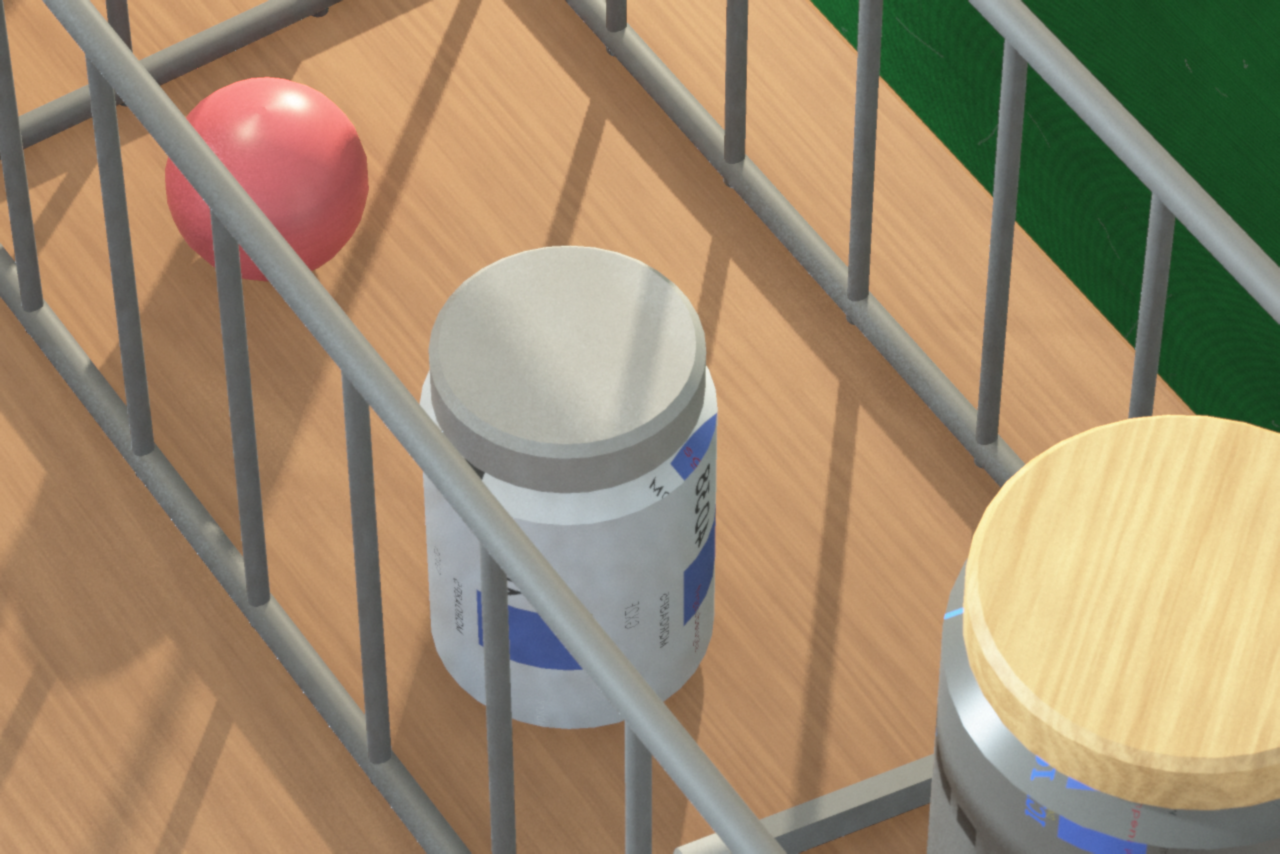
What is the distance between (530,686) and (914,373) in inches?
4.93

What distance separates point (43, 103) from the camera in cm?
123.4

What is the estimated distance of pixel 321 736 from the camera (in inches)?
44.10

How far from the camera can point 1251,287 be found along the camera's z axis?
3.334 ft

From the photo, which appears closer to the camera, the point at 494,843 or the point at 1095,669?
the point at 1095,669

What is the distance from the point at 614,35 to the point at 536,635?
19.8cm

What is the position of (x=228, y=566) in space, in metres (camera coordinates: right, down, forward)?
(-0.087, 0.030, 1.138)

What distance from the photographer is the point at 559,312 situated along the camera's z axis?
1.069 metres

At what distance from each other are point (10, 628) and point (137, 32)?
17.4 centimetres

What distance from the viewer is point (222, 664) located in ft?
3.714

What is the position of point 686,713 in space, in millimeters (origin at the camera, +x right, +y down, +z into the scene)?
(10, 60, 1124)

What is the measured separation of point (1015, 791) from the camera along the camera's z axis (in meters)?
0.953

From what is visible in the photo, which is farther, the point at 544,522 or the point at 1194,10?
the point at 1194,10

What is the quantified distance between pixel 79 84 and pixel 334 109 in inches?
3.29

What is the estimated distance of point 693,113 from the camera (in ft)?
4.002

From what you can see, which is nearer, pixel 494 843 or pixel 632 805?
pixel 632 805

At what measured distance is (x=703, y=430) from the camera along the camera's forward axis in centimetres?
107.3
